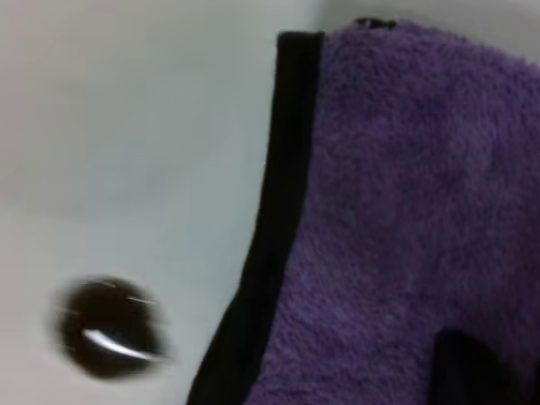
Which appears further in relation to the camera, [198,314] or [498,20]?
[198,314]

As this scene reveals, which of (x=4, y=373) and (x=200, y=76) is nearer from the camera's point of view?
(x=200, y=76)

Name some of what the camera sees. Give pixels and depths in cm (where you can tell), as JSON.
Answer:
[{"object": "rag", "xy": [415, 217]}, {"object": "stain", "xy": [109, 326], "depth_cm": 14.7}]

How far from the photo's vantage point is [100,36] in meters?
0.134

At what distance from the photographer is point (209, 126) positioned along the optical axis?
0.442 feet

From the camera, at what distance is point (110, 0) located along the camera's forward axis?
132 mm

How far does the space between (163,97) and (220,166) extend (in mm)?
21

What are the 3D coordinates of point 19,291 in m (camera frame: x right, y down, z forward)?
(-0.065, 0.023, 0.148)

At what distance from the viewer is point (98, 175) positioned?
140 mm

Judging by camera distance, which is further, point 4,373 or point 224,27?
point 4,373

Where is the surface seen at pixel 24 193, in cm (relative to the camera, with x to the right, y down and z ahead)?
(-6.2, -0.2, 14.4)

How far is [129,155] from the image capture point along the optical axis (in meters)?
0.138

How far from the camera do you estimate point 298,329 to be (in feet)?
0.406

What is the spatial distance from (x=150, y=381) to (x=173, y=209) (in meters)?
0.046

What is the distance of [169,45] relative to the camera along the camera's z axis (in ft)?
0.434

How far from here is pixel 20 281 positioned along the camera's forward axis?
148mm

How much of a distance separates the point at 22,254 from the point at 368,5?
10.4 cm
